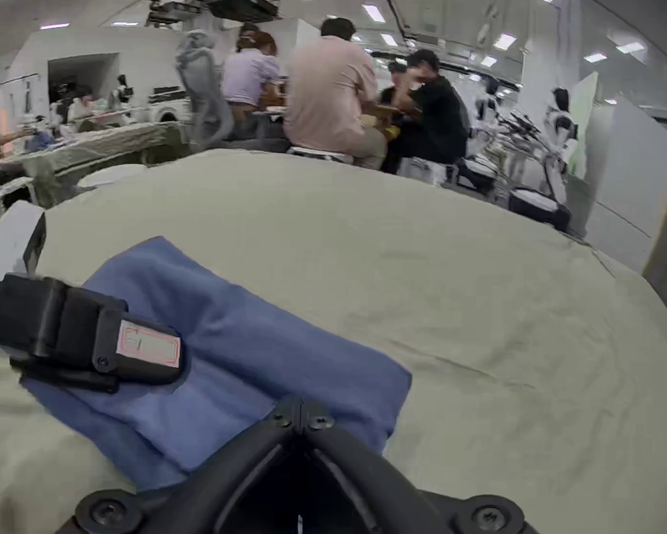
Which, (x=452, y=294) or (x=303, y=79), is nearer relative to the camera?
(x=452, y=294)

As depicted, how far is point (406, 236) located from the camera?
0.446m

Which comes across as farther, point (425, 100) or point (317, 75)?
point (425, 100)

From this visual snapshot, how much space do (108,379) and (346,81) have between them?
1.355 meters

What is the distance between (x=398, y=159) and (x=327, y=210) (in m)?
1.548

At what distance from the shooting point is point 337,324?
0.268m

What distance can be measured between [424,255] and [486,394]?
230 millimetres

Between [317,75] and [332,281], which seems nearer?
[332,281]

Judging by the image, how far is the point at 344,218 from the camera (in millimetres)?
469

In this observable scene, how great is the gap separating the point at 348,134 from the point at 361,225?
0.942 m

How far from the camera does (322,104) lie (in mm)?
1132

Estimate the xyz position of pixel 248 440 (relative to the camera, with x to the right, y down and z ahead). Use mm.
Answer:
(-26, 54, 71)

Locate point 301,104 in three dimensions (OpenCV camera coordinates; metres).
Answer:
(-0.132, -0.764, 1.144)

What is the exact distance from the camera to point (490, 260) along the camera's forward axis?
429mm

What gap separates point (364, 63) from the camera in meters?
1.085

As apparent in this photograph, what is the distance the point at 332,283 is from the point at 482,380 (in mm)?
195

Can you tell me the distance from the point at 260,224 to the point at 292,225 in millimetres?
51

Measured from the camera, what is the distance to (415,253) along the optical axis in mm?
405

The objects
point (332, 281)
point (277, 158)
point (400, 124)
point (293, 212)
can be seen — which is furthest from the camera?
point (400, 124)

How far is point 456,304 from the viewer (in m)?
0.321

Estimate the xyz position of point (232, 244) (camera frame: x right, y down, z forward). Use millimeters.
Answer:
(-137, -32, 358)

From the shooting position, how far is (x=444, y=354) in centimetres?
25.3

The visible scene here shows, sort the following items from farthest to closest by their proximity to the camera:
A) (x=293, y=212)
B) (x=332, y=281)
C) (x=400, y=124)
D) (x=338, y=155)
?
(x=400, y=124)
(x=338, y=155)
(x=293, y=212)
(x=332, y=281)
